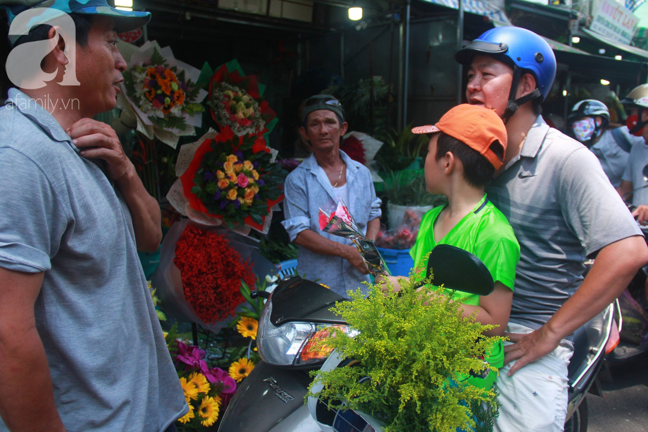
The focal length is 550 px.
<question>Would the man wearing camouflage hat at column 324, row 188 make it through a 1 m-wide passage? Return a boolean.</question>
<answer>true</answer>
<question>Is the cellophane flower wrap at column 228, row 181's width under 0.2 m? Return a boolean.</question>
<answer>false</answer>
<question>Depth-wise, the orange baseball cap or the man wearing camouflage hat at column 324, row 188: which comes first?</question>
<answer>the orange baseball cap</answer>
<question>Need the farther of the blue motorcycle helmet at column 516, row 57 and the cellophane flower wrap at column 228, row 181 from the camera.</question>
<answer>the cellophane flower wrap</answer>
